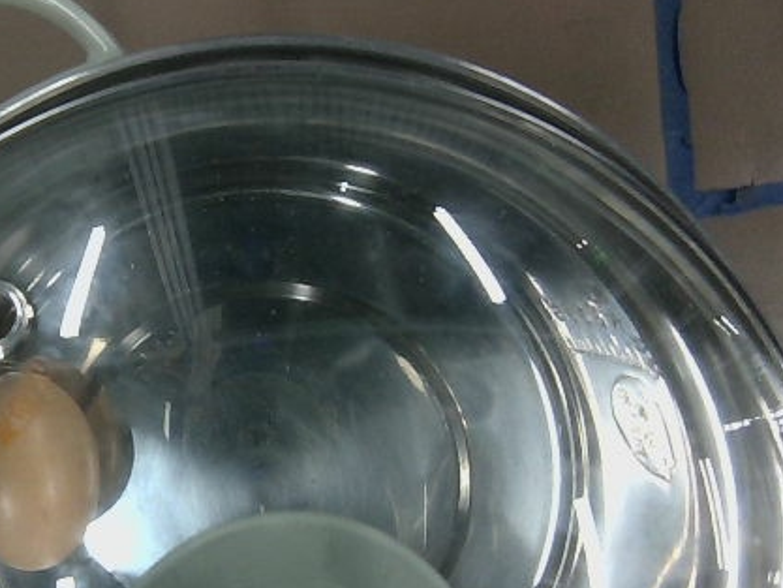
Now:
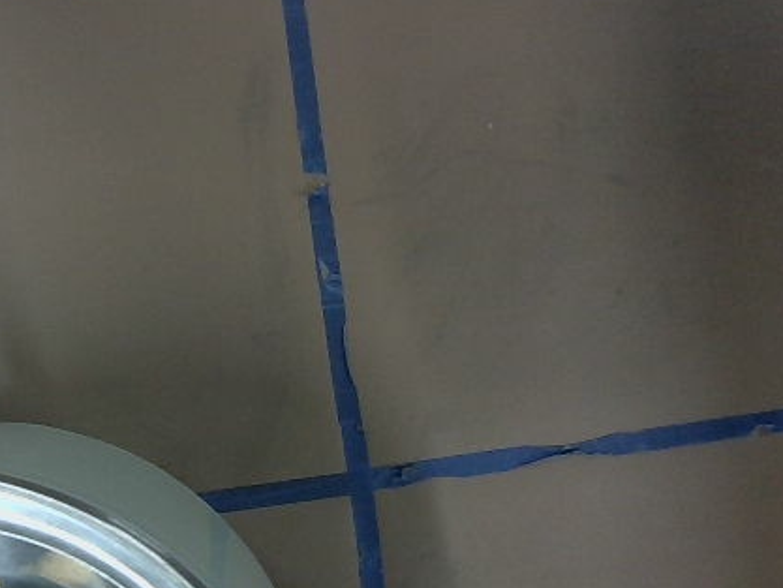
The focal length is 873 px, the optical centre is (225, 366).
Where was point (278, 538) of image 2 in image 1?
hidden
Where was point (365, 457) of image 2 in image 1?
[690, 177]
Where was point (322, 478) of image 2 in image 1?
hidden
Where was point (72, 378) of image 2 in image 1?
hidden
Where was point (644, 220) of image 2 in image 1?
out of view
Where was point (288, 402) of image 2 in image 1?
[603, 107]
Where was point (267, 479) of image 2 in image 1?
hidden
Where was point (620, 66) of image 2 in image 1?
out of view
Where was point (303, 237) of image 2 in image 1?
out of view
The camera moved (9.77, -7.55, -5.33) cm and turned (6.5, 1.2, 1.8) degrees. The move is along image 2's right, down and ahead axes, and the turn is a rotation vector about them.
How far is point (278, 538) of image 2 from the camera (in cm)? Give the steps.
Match in image 1: hidden, so can't triangulate
Depth ≈ 37.2 cm
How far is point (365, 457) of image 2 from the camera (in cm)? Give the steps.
Match in image 1: (690, 177)
Lens distortion: small
With the camera's turn undone = (690, 177) rotated by (-6.5, -1.2, -1.8) degrees = (654, 266)
Shift in x = 654 - 365 = 289 px
Pixels from centre = 654 - 225 = 429 px
Depth = (focal length × move right - pixels from centre × move ahead) / shift = (873 × 9.77 - 429 × (-5.33)) / 289 = (8529.21 - (-2286.57)) / 289 = 10815.78 / 289 = 37.4 cm
